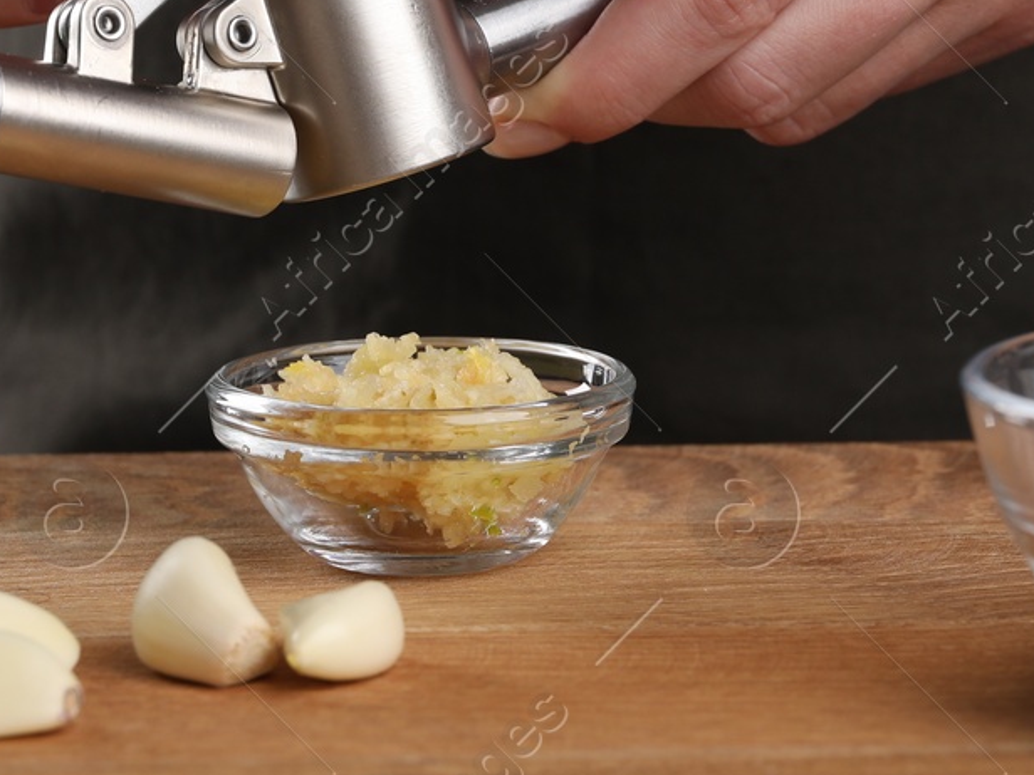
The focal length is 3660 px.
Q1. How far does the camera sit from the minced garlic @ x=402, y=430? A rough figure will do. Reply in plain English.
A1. Roughly 482 millimeters from the viewpoint.

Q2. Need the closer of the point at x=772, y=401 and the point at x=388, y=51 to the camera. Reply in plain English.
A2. Pretty sure it's the point at x=388, y=51.

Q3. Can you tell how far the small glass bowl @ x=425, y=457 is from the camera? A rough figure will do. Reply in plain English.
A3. Approximately 477 millimeters.

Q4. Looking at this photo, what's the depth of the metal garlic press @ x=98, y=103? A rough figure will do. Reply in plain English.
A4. Estimated at 448 millimeters.

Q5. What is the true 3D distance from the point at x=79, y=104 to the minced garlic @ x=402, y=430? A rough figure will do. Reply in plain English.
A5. It comes to 68 millimeters.

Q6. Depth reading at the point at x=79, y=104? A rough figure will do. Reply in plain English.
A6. 445 millimeters.

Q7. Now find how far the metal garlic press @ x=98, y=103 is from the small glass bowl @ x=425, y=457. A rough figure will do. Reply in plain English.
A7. Just about 68 millimeters.

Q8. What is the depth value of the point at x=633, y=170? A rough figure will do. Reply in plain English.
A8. I'd estimate 612 millimeters.

